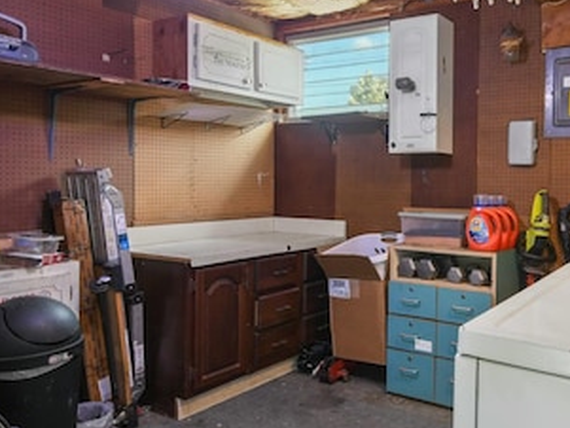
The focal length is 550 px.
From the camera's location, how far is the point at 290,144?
443 centimetres

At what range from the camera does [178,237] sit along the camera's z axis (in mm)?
3938

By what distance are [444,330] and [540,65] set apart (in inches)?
67.0

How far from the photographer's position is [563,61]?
294 centimetres

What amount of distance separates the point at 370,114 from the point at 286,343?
159 centimetres

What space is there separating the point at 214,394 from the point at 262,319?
0.48 metres

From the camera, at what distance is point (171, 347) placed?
10.7ft

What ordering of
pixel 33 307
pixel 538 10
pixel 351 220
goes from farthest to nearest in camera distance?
pixel 351 220
pixel 538 10
pixel 33 307

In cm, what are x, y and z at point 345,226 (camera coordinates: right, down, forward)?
(47, 9, 411)

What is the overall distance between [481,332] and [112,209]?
2.56 metres

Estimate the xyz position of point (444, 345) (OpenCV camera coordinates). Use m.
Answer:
(0.91, 0.74, 3.05)

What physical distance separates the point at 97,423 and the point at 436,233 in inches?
79.8

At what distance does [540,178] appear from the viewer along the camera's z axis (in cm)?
311

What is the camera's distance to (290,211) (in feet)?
14.7

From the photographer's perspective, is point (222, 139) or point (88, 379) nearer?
point (88, 379)

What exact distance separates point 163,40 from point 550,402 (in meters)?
3.20

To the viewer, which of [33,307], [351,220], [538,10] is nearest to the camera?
[33,307]

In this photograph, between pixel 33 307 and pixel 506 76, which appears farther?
pixel 506 76

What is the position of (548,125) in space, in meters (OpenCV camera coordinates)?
(1.59, -0.53, 3.05)

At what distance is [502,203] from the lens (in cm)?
316

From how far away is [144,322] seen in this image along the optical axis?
3.45 m

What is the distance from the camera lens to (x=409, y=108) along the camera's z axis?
3.39 meters

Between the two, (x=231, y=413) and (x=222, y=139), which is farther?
(x=222, y=139)
